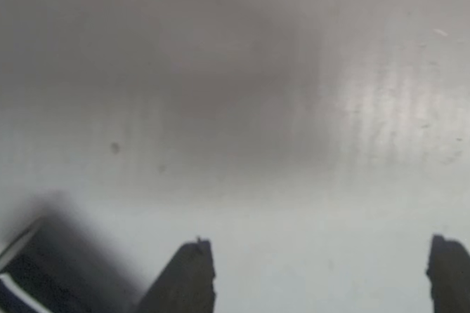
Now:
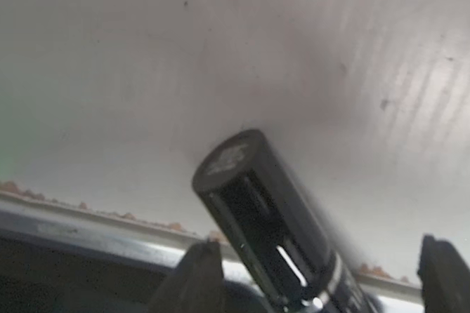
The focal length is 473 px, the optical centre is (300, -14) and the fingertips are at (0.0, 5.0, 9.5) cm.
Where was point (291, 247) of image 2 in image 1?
out of view
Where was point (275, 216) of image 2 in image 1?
[60, 292]
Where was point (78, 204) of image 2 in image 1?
out of view
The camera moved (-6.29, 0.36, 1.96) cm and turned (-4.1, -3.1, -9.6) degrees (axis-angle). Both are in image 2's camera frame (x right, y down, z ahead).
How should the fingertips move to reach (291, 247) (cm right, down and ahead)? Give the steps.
Match in image 1: out of view, so can't triangulate
Estimated depth ~ 11.6 cm
Right of the camera ~ -0.3 cm
Down from the camera ~ 6.0 cm
From the fingertips = (right, down, depth) - fingertips = (-0.3, 6.0, 11.6) - (0.0, 5.0, 9.5) = (-0.3, 1.0, 2.1) cm
Between the fingers? maybe
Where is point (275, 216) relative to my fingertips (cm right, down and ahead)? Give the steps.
Match in image 1: (60, 292)
Lens distortion: small
With the camera's turn undone = (60, 292) rotated by (4.1, 3.1, 9.6) degrees = (58, 200)
Shift in x = 58 - 275 = -217 px
Pixels from centre = 58 - 300 = -242 px
Depth = (focal length * move right - pixels from centre * move ahead) / shift = (473 * (-6.29) - (-242) * 1.96) / (-217) = (-2975.17 - (-474.32)) / (-217) = -2500.85 / (-217) = 11.5 cm
Right of the camera ~ -0.7 cm
Down from the camera ~ 5.3 cm
From the fingertips = (right, down, depth) - fingertips = (-0.7, 5.3, 11.5) - (0.0, 5.0, 9.5) = (-0.7, 0.3, 2.0) cm
Between the fingers? no
